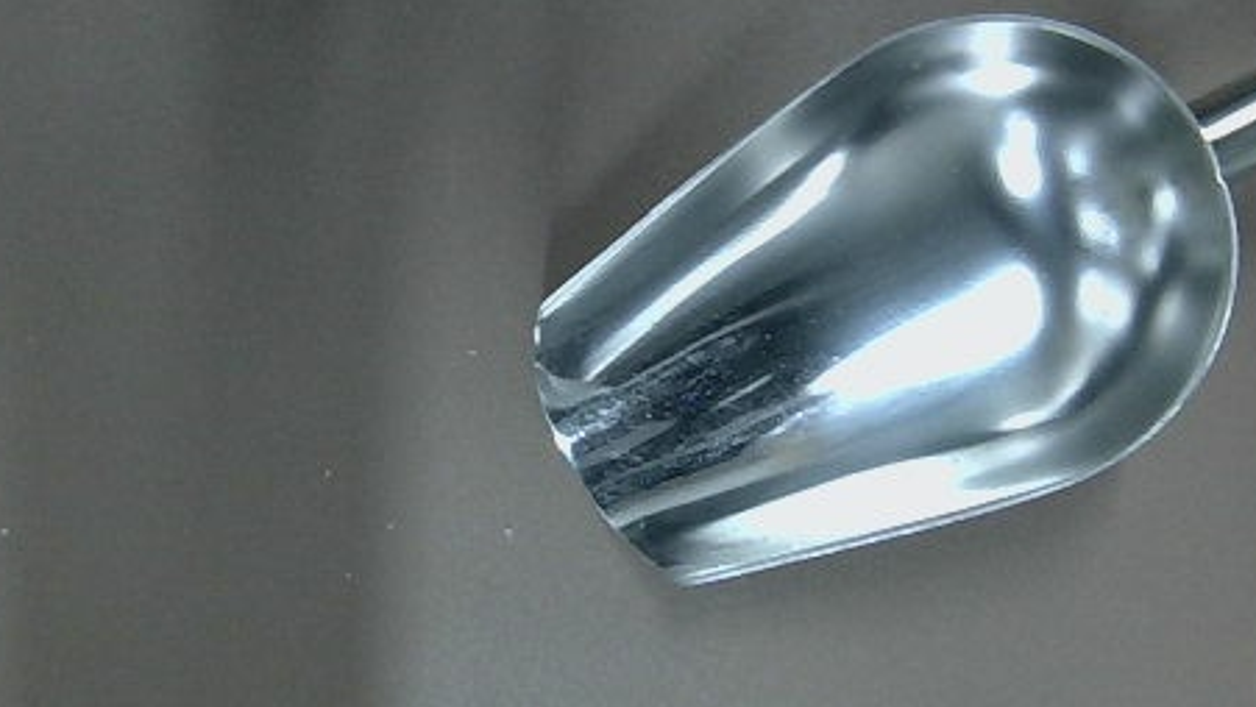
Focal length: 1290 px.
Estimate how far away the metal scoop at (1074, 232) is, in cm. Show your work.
True size ≈ 8.9 cm
Opposite edges: (1007, 19), (1141, 444)
Size in pixels = sqrt((1141 - 1007)^2 + (444 - 19)^2) = 446 px
Distance = focal length * true size / size in pixels = 1290 * 8.9 / 446 = 25.7 cm
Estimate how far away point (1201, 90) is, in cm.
29.1
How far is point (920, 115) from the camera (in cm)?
26.4
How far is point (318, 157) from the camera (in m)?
0.284
